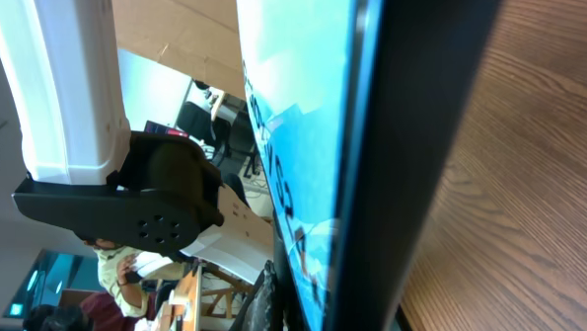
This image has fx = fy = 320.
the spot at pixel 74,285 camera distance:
359.8 centimetres
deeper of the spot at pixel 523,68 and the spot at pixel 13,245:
the spot at pixel 13,245
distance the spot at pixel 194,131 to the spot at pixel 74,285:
226.2 centimetres
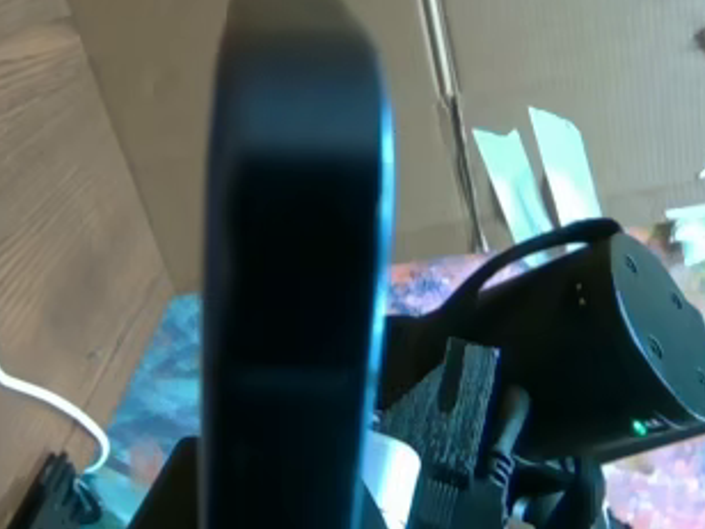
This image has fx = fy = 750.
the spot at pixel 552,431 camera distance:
23.2 centimetres
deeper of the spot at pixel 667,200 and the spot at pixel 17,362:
the spot at pixel 667,200
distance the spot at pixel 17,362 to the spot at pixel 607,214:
73.8 centimetres
